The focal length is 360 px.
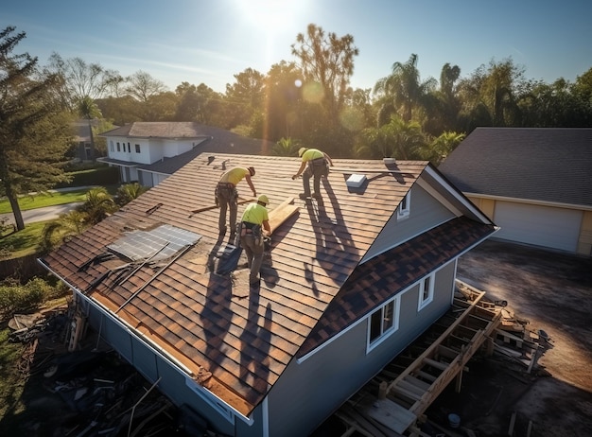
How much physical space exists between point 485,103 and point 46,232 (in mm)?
44319

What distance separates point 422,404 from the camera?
25.6 ft

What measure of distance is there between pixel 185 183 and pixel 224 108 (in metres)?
57.0

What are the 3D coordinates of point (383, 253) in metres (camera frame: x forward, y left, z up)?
(9.71, -2.39, -0.94)

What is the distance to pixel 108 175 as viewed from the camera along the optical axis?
43312mm

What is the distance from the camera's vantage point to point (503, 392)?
31.5 ft

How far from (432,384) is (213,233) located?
690 cm

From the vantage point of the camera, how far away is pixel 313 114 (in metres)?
44.1

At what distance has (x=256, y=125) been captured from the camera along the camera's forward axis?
47000mm

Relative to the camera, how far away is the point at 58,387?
9664 mm

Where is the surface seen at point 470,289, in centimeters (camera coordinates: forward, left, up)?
(1447, -710, -291)

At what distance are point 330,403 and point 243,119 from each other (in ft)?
208

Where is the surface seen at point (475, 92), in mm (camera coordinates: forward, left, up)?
(49500, -24963, 17586)

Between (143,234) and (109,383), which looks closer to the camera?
(109,383)

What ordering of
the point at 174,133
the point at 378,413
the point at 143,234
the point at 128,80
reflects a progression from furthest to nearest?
the point at 128,80, the point at 174,133, the point at 143,234, the point at 378,413

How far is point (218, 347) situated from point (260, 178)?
24.9 ft

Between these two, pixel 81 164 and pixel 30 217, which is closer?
pixel 30 217

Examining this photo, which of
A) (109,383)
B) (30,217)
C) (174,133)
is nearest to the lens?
(109,383)

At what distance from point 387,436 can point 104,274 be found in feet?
26.7

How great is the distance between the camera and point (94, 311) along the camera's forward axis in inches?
473

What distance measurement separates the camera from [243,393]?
552cm

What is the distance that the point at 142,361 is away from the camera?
9828 mm

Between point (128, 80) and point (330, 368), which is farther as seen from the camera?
point (128, 80)
